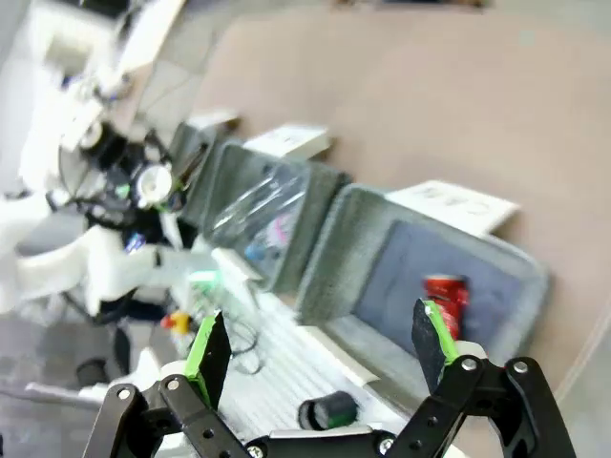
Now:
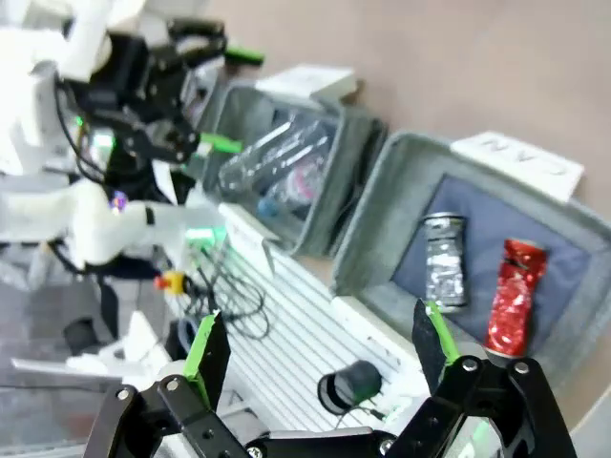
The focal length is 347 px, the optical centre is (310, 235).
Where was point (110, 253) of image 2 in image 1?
[123, 290]
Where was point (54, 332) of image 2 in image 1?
[67, 370]
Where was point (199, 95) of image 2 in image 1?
[202, 149]
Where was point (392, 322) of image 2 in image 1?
[351, 349]
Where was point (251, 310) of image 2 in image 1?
[246, 348]
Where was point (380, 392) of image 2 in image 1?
[355, 419]
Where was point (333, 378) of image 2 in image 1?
[313, 405]
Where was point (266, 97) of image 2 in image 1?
[254, 155]
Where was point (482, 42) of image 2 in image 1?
[433, 100]
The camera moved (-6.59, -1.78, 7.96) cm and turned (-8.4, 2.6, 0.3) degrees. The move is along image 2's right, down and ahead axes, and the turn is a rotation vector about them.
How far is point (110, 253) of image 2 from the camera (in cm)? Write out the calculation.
In image 1: (123, 290)
Lens distortion: too large to triangulate
Depth ≈ 78.1 cm
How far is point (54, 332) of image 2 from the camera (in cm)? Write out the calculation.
In image 1: (67, 370)
Lens distortion: too large to triangulate
Depth ≈ 290.8 cm
